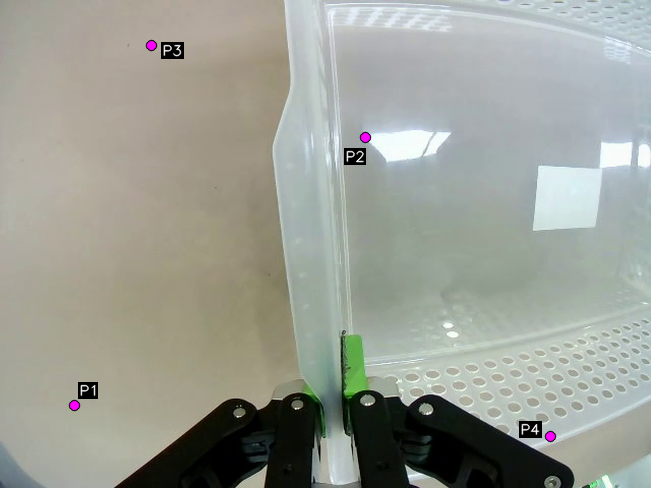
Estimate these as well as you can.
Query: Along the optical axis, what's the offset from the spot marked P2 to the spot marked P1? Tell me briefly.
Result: About 2.7 inches.
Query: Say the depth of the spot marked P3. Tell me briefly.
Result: 5.8 inches or so.
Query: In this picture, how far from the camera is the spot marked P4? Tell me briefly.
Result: 5.8 inches from the camera.
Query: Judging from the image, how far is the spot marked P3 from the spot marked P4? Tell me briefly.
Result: Around 11.1 inches.
